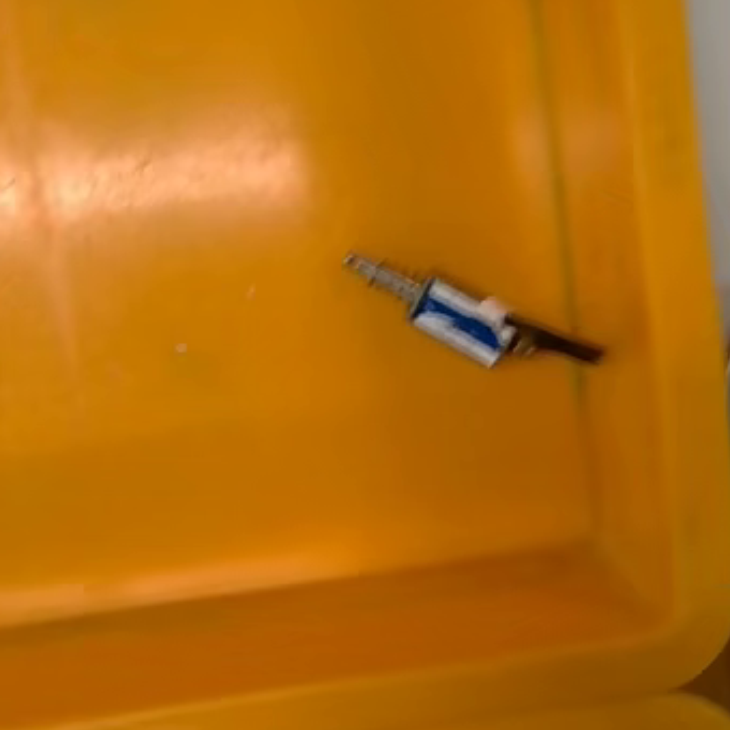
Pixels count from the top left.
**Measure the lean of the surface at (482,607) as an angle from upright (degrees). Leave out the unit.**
2

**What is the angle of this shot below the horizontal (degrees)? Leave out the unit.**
85

